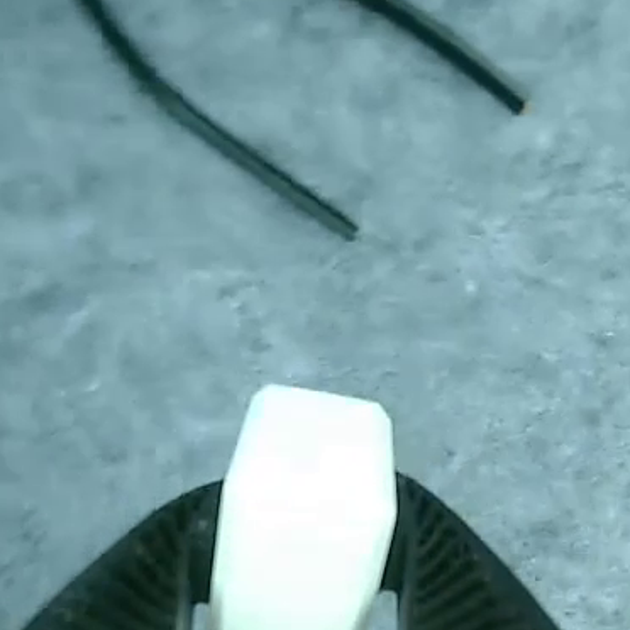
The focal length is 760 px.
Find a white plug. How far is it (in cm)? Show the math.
Pixel: (309, 495)
Edge pixels: (213, 564), (377, 591)
Span in pixels = √((377 − 213)² + (591 − 564)²) = 166 px
Real span ≈ 2.2 cm
Distance from the camera = focal length × real span / span in pixels = 760 × 2.2 / 166 = 10.1 cm
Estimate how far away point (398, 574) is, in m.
0.107
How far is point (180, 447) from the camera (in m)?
0.203
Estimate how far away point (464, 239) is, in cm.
18.0
